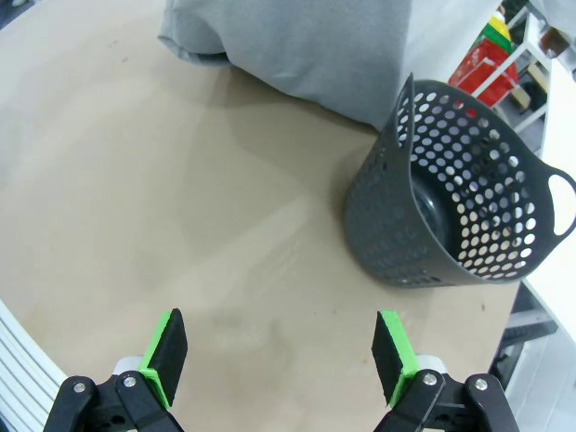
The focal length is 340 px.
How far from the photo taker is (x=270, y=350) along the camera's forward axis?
1.316ft

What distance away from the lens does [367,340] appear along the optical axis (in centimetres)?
43.4

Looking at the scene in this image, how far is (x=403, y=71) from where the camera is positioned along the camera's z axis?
15.30 inches

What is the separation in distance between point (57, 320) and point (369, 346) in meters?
0.420

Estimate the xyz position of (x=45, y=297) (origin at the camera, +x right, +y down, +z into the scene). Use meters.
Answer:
(-0.316, 0.104, 0.350)

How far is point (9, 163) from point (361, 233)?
0.532m

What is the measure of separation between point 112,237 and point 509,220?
534mm

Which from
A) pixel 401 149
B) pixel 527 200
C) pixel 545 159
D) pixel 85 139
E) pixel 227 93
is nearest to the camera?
pixel 401 149

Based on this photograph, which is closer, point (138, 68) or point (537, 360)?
point (138, 68)

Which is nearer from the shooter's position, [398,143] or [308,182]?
[398,143]

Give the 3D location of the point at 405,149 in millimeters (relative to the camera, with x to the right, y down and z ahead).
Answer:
(100, -58, 273)

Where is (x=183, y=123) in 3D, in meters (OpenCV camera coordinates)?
(-0.157, -0.141, 0.479)

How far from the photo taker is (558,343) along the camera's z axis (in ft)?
3.937

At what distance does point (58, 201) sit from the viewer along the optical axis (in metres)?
0.395

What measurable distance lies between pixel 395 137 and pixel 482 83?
82.59 inches

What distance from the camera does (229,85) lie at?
0.520 metres

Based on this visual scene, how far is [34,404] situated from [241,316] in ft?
1.040

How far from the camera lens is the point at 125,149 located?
44.3 cm

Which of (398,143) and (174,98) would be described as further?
(174,98)

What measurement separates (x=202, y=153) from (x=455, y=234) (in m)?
0.411

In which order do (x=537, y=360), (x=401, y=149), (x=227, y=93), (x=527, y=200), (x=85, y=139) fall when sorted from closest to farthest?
(x=401, y=149), (x=527, y=200), (x=85, y=139), (x=227, y=93), (x=537, y=360)

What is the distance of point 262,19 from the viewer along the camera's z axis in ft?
1.163

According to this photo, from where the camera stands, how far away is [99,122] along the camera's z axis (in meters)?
0.447
